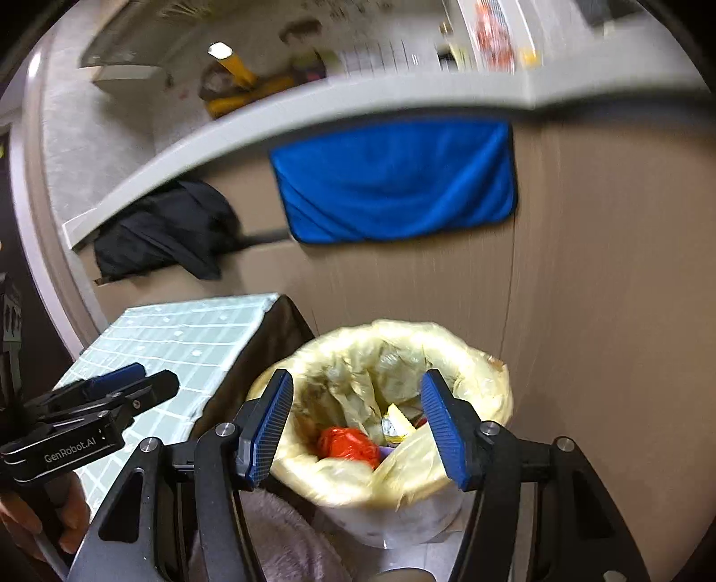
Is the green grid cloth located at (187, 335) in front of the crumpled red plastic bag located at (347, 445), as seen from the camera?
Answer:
No.
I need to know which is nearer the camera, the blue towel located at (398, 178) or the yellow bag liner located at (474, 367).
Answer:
The yellow bag liner.
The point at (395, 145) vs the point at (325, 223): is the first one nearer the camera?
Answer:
Yes.
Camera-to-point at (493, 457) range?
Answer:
About 6.2 cm.
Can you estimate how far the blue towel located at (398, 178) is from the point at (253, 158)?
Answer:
About 23.7 cm.
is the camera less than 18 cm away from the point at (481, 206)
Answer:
No.
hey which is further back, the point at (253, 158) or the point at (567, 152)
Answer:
The point at (253, 158).
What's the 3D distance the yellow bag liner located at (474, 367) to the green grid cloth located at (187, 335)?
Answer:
About 46.7 cm.
